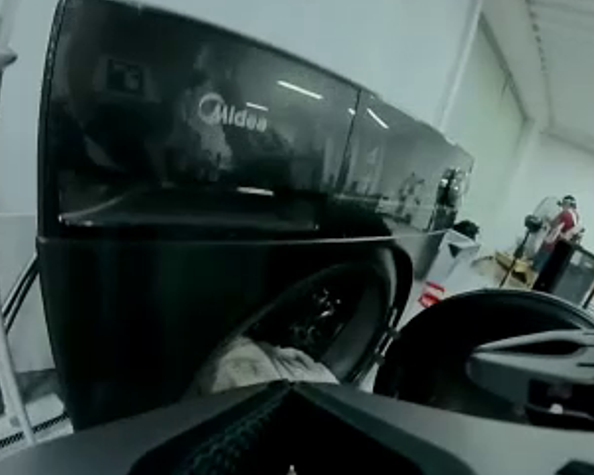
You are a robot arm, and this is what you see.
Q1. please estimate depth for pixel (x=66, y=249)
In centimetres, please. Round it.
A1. Around 14 centimetres.

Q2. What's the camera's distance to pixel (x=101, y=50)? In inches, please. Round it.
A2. Around 4 inches.

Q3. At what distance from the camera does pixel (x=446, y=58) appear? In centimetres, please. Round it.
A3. About 167 centimetres from the camera.

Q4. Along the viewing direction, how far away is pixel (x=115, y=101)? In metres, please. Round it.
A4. 0.13 metres from the camera.

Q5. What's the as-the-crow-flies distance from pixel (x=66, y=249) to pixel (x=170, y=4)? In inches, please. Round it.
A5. It comes to 34 inches.

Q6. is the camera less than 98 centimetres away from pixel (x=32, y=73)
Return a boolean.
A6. true

